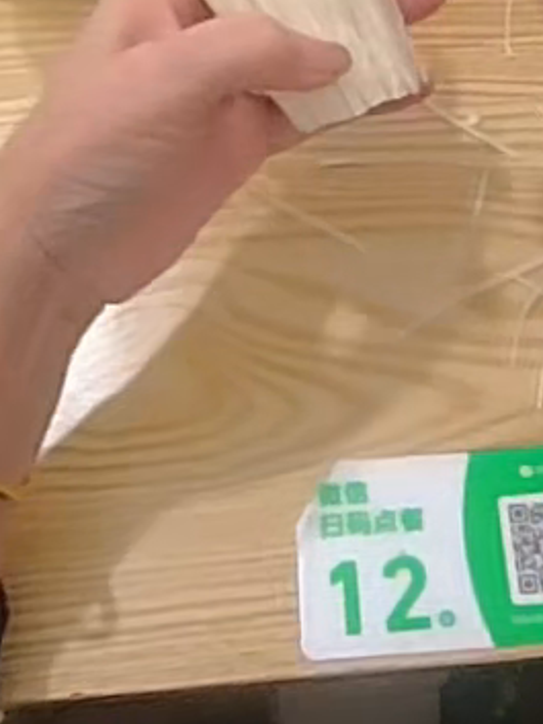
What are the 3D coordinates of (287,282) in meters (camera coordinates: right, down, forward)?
(0.006, -0.028, 0.404)

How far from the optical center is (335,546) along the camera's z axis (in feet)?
1.230

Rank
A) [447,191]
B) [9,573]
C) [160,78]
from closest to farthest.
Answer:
[160,78] → [9,573] → [447,191]

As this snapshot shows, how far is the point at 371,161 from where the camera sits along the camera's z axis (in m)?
0.417

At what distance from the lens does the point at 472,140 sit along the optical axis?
1.371 feet

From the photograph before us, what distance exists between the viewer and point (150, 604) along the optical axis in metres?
0.374

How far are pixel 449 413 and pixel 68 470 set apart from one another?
125 millimetres

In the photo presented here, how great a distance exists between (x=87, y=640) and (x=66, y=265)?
125 millimetres

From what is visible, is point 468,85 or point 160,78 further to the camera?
point 468,85

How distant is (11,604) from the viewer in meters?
0.368

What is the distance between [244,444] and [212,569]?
0.040 meters

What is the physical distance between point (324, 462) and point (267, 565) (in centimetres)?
3.7

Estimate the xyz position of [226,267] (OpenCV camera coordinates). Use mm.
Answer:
(-16, -33, 407)

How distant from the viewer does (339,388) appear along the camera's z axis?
15.42 inches

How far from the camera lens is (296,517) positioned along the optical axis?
1.240 feet

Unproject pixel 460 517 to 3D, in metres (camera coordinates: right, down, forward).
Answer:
(0.060, 0.049, 0.376)

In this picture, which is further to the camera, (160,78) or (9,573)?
(9,573)

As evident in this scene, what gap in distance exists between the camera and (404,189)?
41.3 centimetres

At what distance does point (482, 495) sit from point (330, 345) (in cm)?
7.0

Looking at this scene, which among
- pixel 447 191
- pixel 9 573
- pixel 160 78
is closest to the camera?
pixel 160 78

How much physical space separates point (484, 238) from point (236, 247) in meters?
0.088

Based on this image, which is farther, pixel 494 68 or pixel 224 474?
pixel 494 68

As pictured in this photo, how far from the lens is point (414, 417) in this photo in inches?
15.24
